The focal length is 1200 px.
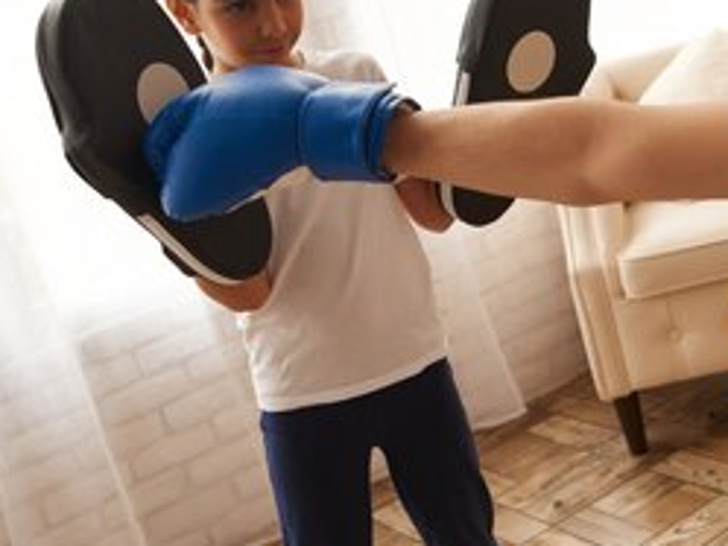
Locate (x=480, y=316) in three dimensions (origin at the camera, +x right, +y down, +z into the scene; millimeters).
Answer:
(295, 108, 2977)

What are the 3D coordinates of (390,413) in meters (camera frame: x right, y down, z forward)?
(0.04, 0.19, 1.61)

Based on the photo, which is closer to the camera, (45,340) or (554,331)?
(45,340)

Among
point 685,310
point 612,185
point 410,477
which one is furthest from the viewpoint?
point 685,310

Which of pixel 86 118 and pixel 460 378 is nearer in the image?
pixel 86 118

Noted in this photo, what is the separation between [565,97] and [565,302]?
2.01 meters

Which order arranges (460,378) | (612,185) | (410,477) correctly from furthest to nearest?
(460,378) → (410,477) → (612,185)

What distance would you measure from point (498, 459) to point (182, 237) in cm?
171

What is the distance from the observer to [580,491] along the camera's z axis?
8.60ft

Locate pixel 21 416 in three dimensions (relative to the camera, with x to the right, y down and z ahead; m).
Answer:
(-0.68, 0.29, 2.53)

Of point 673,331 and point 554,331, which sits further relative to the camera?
point 554,331

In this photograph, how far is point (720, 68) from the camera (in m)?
2.77

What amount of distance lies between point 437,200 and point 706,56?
147cm

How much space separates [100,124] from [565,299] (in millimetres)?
2181

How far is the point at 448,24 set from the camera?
297cm

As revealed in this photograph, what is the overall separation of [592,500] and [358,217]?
1218mm

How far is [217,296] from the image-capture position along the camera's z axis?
1.59m

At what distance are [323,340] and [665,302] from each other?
1186 mm

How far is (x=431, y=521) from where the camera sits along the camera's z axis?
1.67m

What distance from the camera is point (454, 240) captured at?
115 inches

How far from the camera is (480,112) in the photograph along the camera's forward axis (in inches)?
46.3

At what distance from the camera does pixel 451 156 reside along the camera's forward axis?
1.16 m

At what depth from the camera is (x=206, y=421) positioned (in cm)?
277
